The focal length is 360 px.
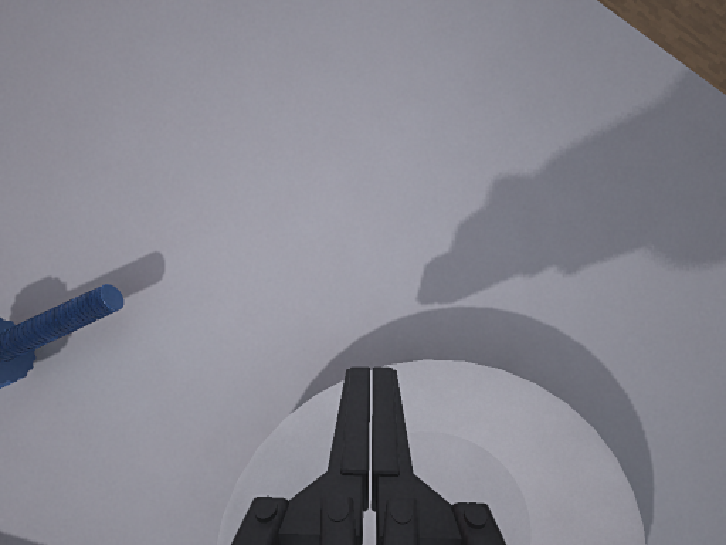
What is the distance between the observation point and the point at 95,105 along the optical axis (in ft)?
0.505

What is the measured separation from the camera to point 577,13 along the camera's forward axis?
158 millimetres

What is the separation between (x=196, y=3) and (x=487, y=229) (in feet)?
0.527

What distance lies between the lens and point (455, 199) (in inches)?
6.25

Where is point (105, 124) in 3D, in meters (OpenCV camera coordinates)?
(-0.112, -0.064, 0.154)

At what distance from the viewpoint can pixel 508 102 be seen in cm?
15.8

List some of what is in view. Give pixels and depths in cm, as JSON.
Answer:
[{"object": "bolt", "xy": [51, 329], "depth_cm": 13.7}]

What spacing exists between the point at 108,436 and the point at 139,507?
3.5cm

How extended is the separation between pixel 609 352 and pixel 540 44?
14.2 cm

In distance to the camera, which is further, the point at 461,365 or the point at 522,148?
the point at 522,148

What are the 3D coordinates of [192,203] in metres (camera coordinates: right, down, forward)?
(-0.075, -0.030, 0.156)

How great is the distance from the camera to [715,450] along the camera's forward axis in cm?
16.5

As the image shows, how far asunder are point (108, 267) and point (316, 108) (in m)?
0.115

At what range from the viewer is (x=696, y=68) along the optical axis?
1.063 m

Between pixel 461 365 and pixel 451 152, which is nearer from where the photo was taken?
pixel 461 365

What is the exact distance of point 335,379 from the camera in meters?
0.160

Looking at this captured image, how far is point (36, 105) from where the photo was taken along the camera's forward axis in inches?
6.04
